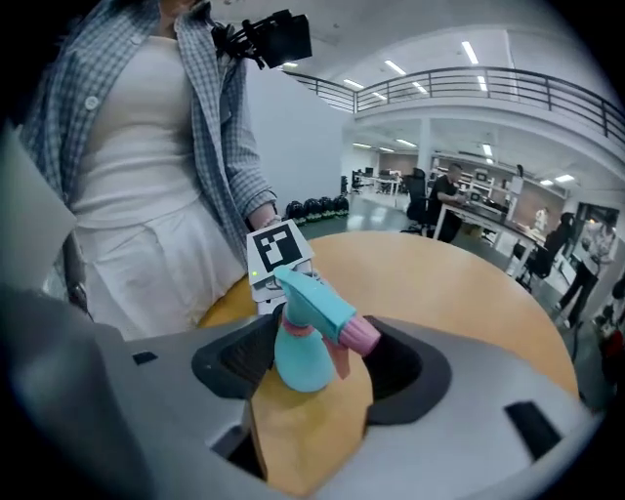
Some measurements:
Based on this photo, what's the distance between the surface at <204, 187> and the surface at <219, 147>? ~7.1cm
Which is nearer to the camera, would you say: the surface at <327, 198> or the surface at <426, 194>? the surface at <426, 194>
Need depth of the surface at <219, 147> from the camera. ~18.8cm
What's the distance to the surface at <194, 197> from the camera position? ~19.7cm
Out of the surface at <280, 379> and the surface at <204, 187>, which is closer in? the surface at <280, 379>
